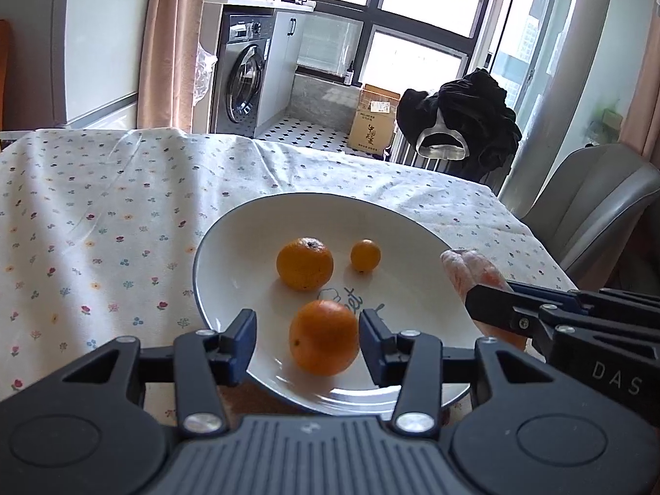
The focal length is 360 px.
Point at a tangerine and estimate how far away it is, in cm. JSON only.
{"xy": [305, 263], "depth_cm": 24.8}
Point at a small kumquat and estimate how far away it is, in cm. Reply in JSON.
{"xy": [366, 255], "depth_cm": 28.5}
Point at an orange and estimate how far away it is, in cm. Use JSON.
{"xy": [324, 337], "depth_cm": 17.5}
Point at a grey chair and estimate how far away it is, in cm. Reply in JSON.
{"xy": [596, 203], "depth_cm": 85.2}
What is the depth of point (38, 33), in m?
0.618
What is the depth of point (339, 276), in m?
0.280
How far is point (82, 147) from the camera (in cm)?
37.7
